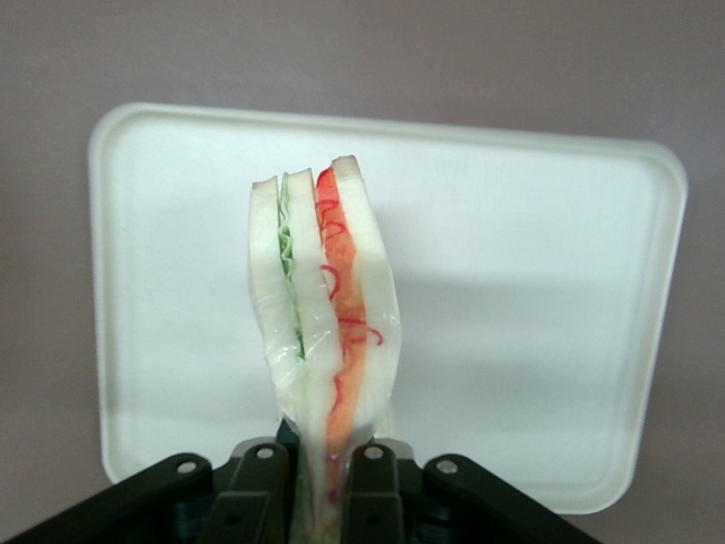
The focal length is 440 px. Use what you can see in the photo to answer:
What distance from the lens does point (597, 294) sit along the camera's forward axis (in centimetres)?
30.9

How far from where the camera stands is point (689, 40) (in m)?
0.284

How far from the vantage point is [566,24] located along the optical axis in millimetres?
278

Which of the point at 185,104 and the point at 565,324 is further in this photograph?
the point at 565,324

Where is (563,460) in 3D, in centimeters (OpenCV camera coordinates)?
(14.9, 13.8, 32.9)

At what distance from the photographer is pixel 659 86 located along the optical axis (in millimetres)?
288

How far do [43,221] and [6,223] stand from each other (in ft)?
0.076

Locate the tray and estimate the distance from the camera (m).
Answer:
[532, 285], 0.305 m

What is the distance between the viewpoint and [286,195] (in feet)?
0.492

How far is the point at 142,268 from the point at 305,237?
7.72 inches

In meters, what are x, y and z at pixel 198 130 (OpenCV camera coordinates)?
(-0.106, -0.093, 0.277)

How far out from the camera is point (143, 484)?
0.337 ft

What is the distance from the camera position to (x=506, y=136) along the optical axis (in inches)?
11.33

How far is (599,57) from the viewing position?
0.283 m

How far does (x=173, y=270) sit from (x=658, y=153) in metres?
0.335

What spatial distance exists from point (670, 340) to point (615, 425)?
2.92 inches

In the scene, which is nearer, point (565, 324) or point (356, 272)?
point (356, 272)

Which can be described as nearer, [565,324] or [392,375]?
[392,375]
